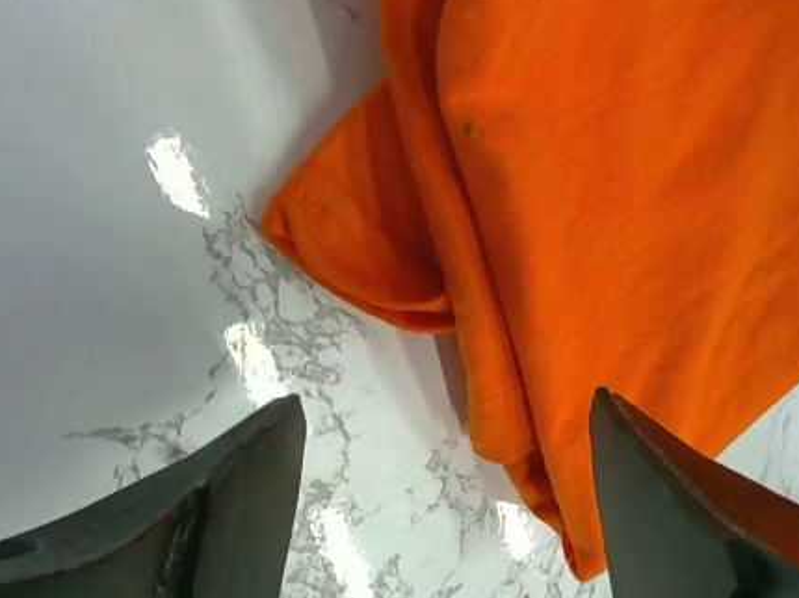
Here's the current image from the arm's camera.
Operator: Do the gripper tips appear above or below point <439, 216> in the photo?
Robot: Below.
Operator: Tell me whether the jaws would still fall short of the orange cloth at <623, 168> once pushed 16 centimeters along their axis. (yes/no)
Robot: No.
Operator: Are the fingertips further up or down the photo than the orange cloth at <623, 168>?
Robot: Down.
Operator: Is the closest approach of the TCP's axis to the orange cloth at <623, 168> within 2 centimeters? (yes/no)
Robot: No.
